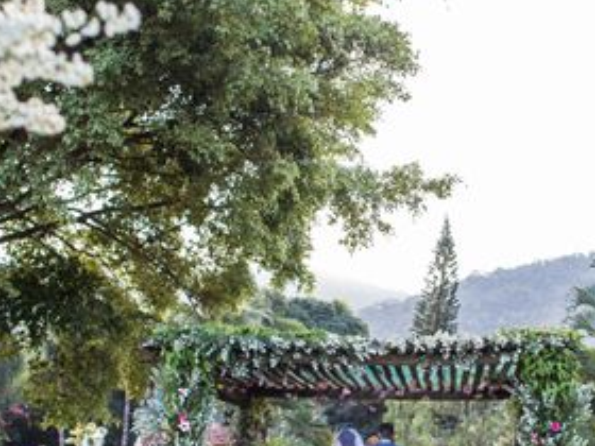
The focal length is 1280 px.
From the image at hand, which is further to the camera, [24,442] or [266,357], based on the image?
[24,442]

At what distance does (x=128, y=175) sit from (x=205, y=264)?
202cm

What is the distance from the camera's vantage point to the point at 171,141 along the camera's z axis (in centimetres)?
1612

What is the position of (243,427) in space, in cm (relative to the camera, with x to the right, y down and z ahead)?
(-89, 338, 2111)

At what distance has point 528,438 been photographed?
15514mm

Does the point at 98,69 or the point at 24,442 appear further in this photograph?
the point at 24,442

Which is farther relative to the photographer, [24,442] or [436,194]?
[24,442]

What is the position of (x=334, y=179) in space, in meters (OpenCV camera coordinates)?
(0.51, -0.59, 17.63)

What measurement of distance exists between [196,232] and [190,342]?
355cm

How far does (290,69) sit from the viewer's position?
15340 millimetres

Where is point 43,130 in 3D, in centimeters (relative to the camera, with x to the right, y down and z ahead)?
(-59, -21, 306)

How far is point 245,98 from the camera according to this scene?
1533cm

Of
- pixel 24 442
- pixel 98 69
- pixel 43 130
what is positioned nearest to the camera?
pixel 43 130

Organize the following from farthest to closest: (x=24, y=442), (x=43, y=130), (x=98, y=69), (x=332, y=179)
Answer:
(x=24, y=442)
(x=332, y=179)
(x=98, y=69)
(x=43, y=130)

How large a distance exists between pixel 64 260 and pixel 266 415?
14.4 feet

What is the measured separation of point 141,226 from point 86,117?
4365 mm

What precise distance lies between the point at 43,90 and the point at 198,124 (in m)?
2.10

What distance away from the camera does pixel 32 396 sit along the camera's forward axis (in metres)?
20.2

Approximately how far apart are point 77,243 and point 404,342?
6.68 metres

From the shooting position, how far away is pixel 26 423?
53.5 metres

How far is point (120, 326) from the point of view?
1933cm

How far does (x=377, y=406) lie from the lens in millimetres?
54017

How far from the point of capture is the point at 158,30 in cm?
1458
